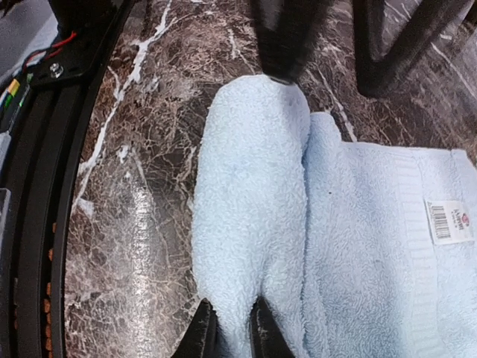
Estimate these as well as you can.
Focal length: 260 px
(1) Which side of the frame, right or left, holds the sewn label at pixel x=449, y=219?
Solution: right
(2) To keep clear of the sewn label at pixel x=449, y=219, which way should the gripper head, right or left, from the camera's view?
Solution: left
